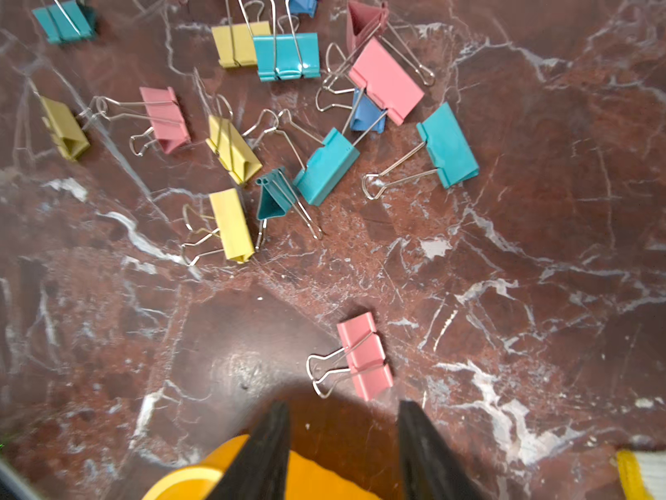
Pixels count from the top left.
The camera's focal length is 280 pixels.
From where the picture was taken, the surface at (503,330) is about 19.2 cm away.
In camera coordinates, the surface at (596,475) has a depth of 17.3 cm.
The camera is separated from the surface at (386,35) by 22.9 cm.
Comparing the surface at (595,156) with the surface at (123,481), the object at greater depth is the surface at (123,481).
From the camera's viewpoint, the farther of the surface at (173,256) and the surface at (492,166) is the surface at (173,256).
